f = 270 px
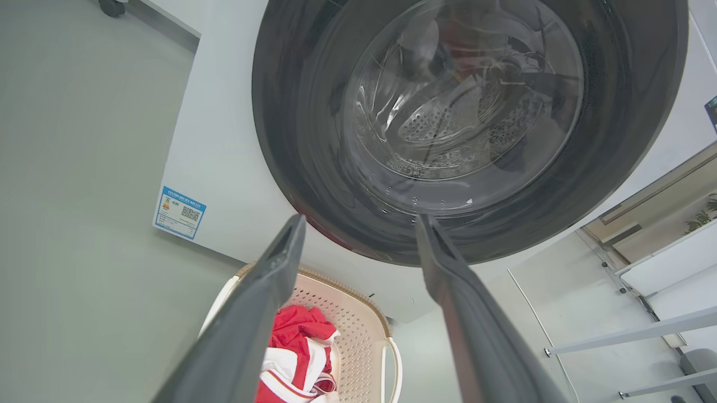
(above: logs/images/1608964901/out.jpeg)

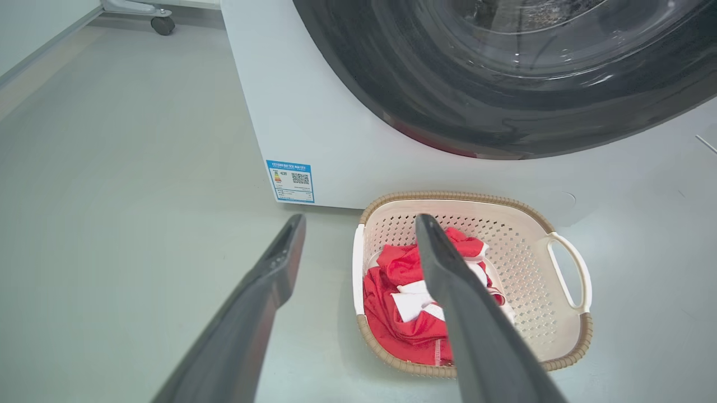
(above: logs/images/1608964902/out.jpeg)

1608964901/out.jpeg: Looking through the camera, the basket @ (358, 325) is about 51.9 centimeters away.
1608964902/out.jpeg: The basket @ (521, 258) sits 42.8 centimeters from the camera.
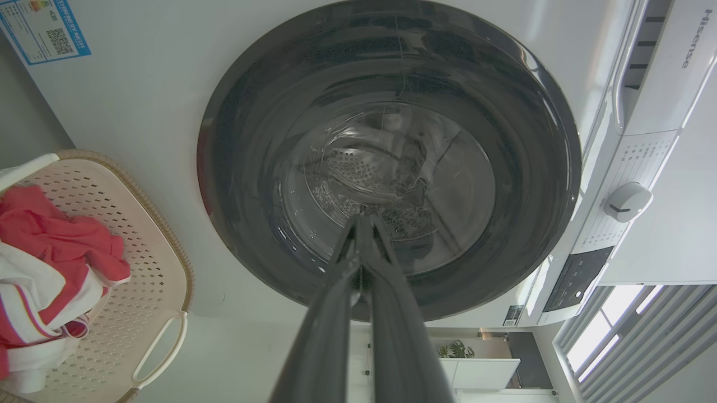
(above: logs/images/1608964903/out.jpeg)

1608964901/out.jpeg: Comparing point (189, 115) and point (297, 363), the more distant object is point (297, 363).
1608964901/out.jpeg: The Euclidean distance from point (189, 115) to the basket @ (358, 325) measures 43.7 centimeters.
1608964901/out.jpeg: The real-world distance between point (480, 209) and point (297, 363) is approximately 37.5 centimeters.
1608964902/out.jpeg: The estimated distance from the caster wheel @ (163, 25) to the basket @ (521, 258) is 116.7 centimeters.
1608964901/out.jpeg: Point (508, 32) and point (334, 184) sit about 26.4 centimeters from each other.
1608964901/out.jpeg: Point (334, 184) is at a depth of 37.8 centimeters.
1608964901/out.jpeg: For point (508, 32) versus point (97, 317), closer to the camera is point (508, 32).
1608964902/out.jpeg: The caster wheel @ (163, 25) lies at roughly 82.2 centimeters from the camera.
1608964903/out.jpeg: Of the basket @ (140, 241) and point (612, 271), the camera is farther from point (612, 271).
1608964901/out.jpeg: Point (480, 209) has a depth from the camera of 43.5 centimeters.
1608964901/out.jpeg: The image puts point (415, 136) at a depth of 38.8 centimeters.
